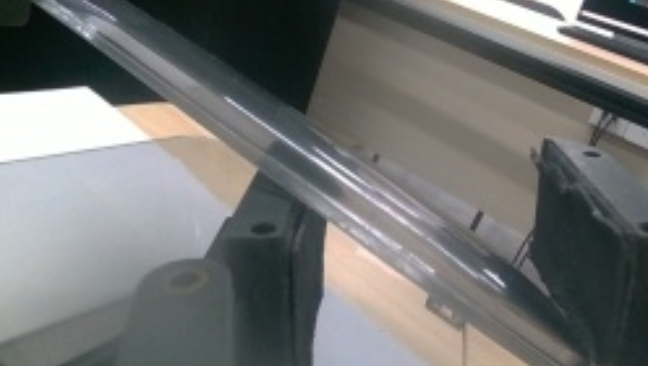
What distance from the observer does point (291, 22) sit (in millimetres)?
1371

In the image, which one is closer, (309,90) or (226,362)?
(226,362)

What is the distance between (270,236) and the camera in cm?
7.4

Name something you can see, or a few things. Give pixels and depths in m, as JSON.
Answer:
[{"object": "lid", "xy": [220, 116], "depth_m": 0.091}]

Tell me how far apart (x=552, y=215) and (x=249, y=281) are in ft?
0.16

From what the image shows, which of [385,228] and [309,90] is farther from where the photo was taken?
[309,90]

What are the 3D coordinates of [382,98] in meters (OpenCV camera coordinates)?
(0.177, -0.252, 1.654)

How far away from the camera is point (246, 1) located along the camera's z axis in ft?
4.78

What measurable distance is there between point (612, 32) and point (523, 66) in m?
0.73

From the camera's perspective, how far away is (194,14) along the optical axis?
1528 millimetres

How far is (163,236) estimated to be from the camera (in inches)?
12.96

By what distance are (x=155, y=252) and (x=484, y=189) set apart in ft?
4.17

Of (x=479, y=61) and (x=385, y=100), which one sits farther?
(x=385, y=100)

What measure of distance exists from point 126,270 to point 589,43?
1.38m

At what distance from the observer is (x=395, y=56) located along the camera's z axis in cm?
158.8

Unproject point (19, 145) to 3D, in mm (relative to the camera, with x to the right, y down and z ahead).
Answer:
(-233, -30, 460)

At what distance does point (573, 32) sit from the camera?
1.42m

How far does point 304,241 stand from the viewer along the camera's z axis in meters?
0.08
